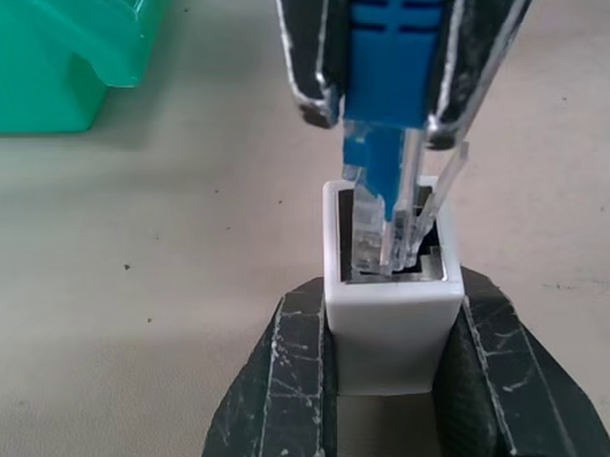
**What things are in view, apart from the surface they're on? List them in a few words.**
Black gripper jaws, a white square housing, a blue and clear plastic connector, a green container

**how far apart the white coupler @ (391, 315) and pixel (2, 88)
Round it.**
11 centimetres

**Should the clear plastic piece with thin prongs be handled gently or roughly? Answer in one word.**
Gently

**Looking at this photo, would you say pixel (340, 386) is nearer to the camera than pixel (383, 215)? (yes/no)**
no

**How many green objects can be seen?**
There is one green object.

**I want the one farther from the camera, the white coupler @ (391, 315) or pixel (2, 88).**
pixel (2, 88)

